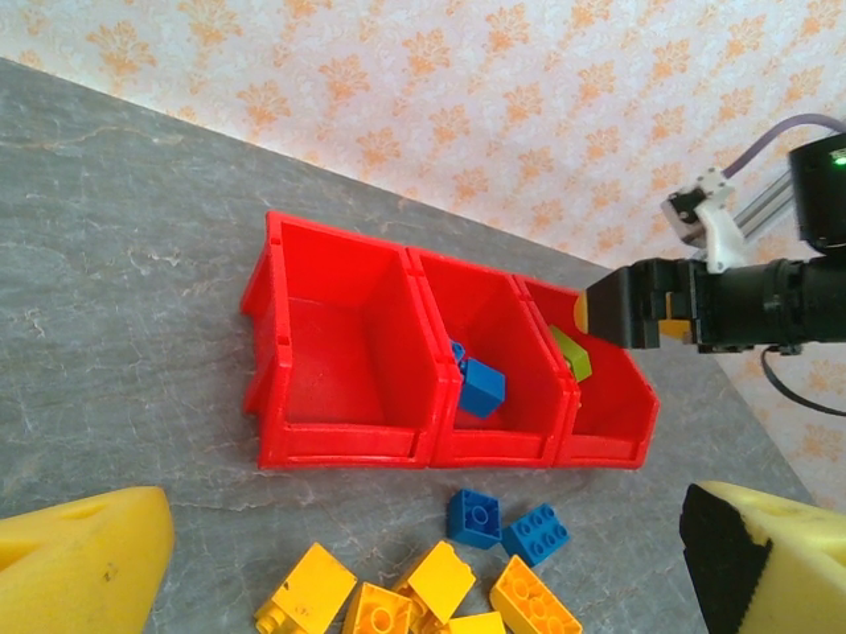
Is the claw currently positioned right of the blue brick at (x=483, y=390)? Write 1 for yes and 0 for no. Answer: 0
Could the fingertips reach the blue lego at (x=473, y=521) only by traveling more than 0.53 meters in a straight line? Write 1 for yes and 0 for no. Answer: 0
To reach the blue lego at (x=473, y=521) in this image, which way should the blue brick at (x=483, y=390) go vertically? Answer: Down.
